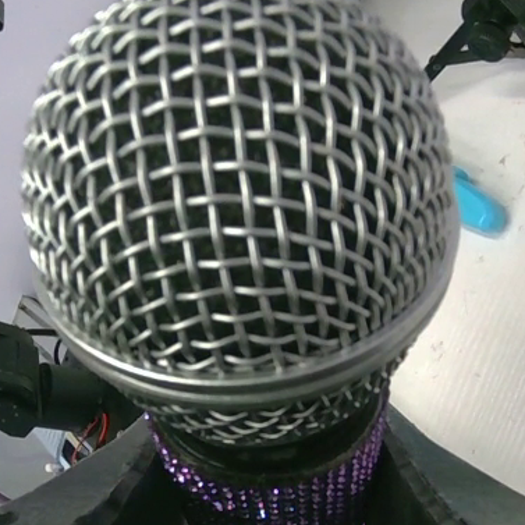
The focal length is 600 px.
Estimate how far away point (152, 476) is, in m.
0.089
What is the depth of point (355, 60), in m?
0.065
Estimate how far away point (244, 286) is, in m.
0.065
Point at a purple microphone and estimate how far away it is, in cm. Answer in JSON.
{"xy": [244, 223], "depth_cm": 6.3}
